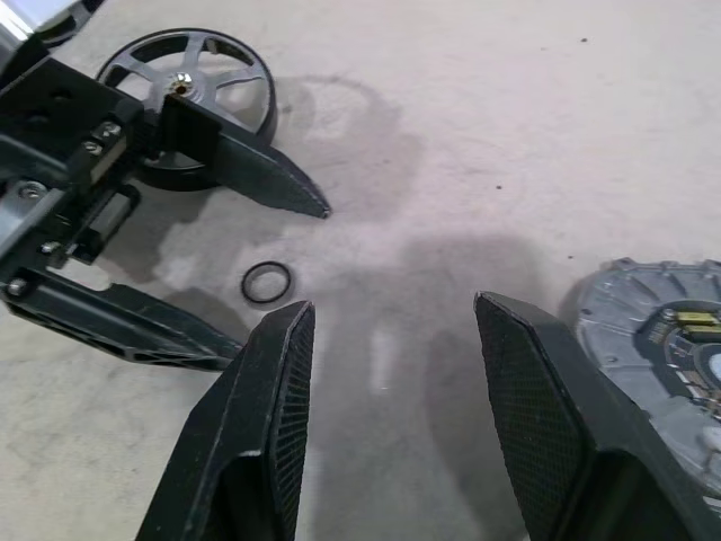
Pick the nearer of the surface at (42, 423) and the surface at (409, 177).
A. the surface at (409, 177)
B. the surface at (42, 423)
B
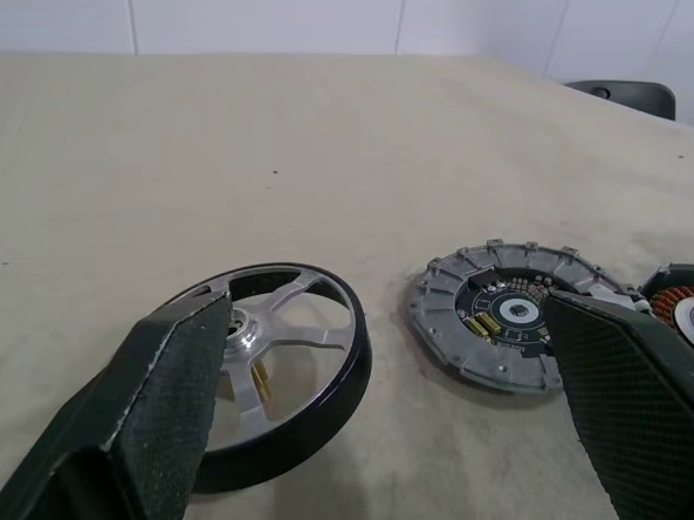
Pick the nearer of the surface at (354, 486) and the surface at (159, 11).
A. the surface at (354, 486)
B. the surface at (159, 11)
A
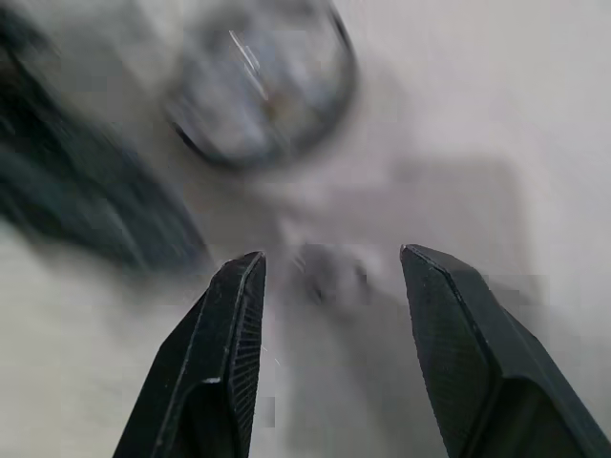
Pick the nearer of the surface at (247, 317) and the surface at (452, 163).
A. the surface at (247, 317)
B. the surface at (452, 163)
A
